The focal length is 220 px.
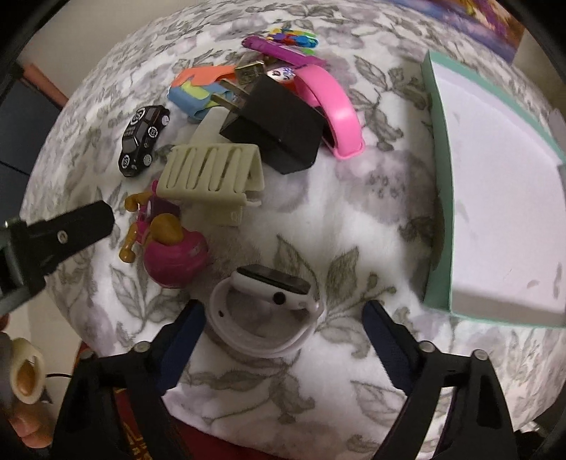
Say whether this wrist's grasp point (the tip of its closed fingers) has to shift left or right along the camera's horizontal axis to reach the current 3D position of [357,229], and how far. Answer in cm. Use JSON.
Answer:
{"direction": "right", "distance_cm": 3.9}

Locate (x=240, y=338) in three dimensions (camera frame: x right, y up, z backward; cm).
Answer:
(-2.2, -5.0, -10.5)

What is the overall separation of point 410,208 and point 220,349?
0.444ft

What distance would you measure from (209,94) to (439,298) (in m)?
0.190

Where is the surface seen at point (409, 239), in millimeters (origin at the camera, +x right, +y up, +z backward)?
(70, 2, -106)

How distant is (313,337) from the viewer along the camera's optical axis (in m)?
0.105

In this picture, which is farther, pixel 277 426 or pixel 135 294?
pixel 135 294

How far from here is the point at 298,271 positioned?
4.40 inches

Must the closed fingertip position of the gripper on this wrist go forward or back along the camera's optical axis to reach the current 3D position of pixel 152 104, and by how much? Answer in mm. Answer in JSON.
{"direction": "forward", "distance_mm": 26}

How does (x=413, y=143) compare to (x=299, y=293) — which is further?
(x=413, y=143)

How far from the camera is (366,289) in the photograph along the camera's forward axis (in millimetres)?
105

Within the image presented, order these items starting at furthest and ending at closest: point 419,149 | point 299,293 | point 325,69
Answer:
point 325,69 → point 419,149 → point 299,293

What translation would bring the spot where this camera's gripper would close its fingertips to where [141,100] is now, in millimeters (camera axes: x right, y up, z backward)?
(-154, 192, -32)

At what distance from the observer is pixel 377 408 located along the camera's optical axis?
0.092 m

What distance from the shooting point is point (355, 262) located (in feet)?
0.355

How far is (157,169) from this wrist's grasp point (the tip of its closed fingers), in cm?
13.2

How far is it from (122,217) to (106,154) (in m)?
0.091

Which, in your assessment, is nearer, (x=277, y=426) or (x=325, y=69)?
(x=277, y=426)

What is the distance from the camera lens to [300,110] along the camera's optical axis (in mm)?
96

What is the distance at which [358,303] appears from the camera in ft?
0.343

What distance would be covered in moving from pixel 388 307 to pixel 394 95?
0.492 ft

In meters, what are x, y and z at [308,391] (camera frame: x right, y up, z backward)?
(0.015, -0.082, -0.100)

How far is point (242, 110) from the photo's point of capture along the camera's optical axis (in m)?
0.080

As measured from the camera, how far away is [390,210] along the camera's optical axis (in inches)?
4.32

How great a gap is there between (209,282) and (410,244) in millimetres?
114

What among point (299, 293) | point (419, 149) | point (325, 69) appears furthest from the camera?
point (325, 69)
